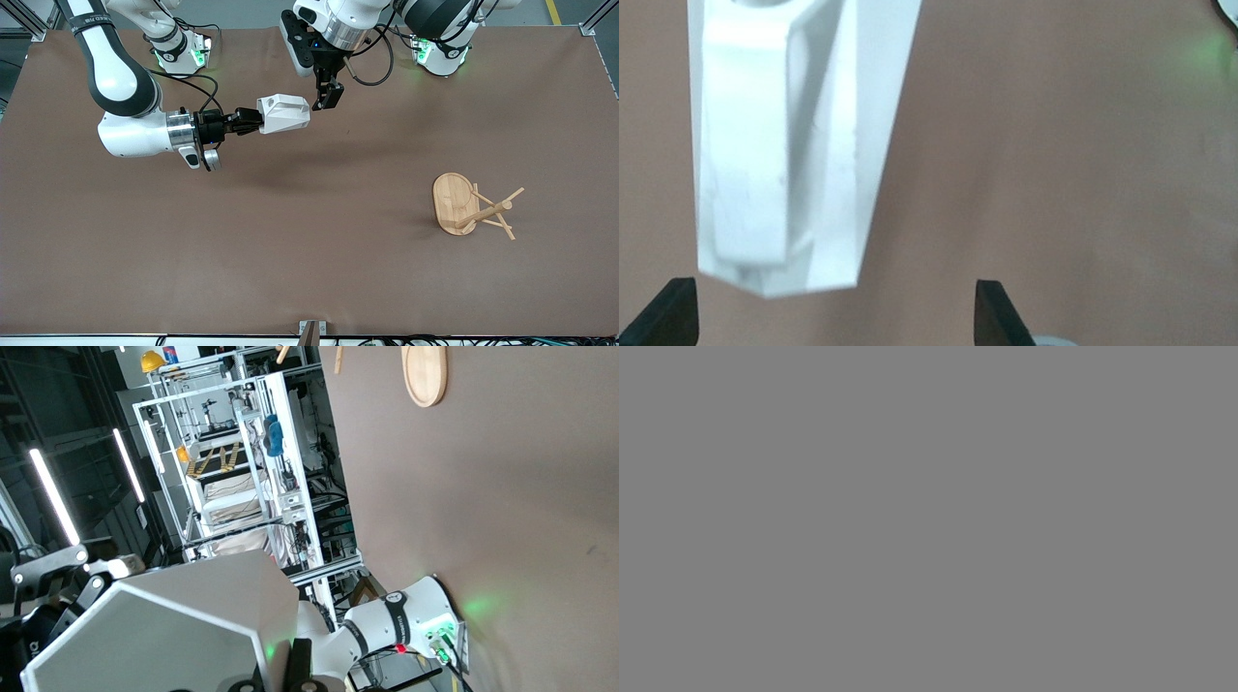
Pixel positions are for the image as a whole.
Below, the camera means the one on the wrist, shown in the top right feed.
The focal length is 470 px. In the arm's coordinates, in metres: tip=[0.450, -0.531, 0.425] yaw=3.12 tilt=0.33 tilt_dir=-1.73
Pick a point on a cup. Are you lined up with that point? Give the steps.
Cup: pixel (794, 125)
Where the gripper would land: (843, 261)
Offset right in the picture ≈ -0.014 m
Offset up in the picture ≈ 0.063 m
Picture right, in the arm's axes = (cos(yaw), sin(yaw)) = (cos(3.12), sin(3.12)) = (-1.000, 0.022)
Picture up, in the arm's axes = (-sin(yaw), cos(yaw)) = (-0.022, -1.000)
Move = offset right · picture right + offset up · picture up = -0.014 · (-1.000, 0.022) + 0.063 · (-0.022, -1.000) = (0.013, -0.063) m
Goal = tip + move = (0.450, -0.531) + (0.013, -0.063) = (0.463, -0.594) m
Length of the move = √(0.013² + (-0.063)²) = 0.064 m
Lined up (within 0.02 m)? 0.064 ≥ 0.02, so no
